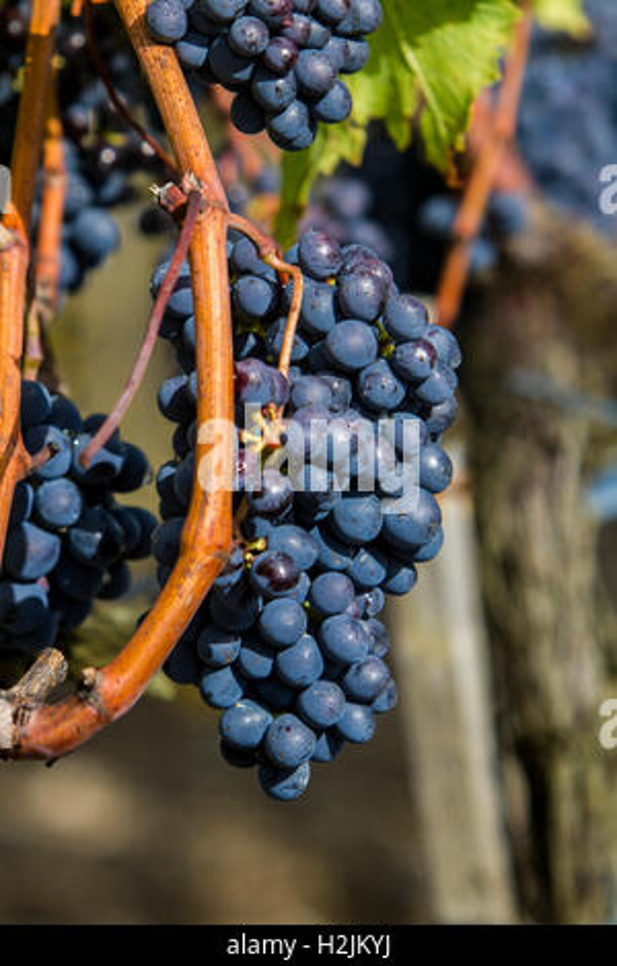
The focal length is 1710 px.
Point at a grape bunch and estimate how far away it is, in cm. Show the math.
Pixel: (309, 502)
Endpoints: (280, 798), (334, 243)
Size in the image = sqrt((334 - 280)^2 + (798 - 243)^2) = 558 px
True size: about 16.5 cm
Distance from the camera = focal length * true size / size in the image = 1710 * 16.5 / 558 = 50.6 cm
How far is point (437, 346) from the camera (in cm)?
51.5
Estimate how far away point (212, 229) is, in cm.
46.8
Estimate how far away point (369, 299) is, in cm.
50.0
